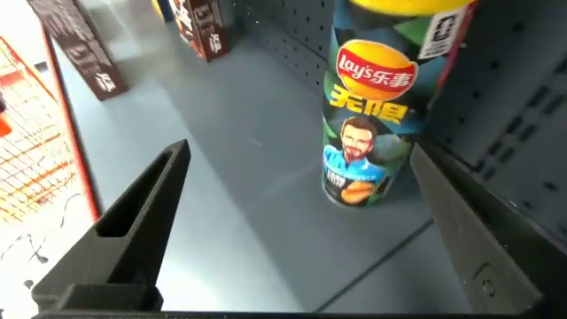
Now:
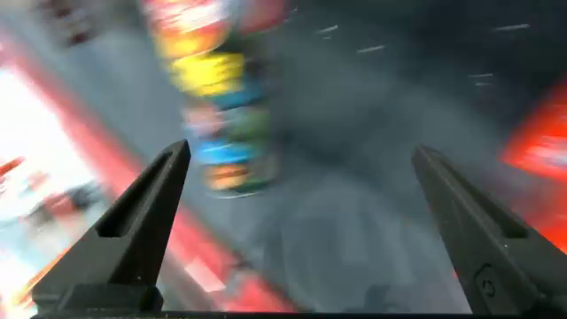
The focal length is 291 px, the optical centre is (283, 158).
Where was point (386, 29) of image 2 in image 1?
[438, 141]
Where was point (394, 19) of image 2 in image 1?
[449, 134]
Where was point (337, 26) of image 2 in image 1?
hidden
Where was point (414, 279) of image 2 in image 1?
out of view
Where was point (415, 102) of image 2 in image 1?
hidden
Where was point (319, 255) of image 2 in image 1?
out of view
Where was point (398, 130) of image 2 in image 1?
[425, 275]
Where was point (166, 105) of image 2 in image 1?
hidden
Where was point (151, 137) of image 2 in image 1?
hidden
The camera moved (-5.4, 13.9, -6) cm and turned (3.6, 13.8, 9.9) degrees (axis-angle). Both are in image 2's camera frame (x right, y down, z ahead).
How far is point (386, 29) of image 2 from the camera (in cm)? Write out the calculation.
Same point in image 1: (438, 141)
Lens distortion: small
Without the rotation = (438, 141) rotated by (-3.6, -13.8, -9.9) degrees = (354, 142)
Shift in y = 142 - 29 = 113 px
Pixels from centre = 142 - 158 = -16 px
Depth = (focal length * move down - pixels from centre * move ahead) / shift = (291 * 13.9 - (-16) * (-6)) / 113 = (4044.9 - 96) / 113 = 3948.9 / 113 = 34.9 cm
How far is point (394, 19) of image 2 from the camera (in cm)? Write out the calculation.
Same point in image 1: (449, 134)
Lens distortion: small
Without the rotation = (449, 134) rotated by (-3.6, -13.8, -9.9) degrees = (361, 134)
Shift in y = 134 - 19 = 115 px
Pixels from centre = 134 - 158 = -24 px
Depth = (focal length * move down - pixels from centre * move ahead) / shift = (291 * 13.9 - (-24) * (-6)) / 115 = (4044.9 - 144) / 115 = 3900.9 / 115 = 33.9 cm
